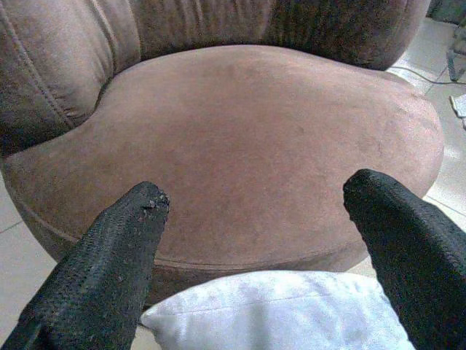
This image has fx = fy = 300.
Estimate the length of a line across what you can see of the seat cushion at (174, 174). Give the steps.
Real size ≈ 70.7 cm
Endpoints: (14, 201), (441, 132)
Size in pixels = √((441 - 14)² + (201 - 132)²) = 433 px
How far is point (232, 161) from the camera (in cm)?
38.4
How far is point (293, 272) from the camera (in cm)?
32.0
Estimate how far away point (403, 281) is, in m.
0.07
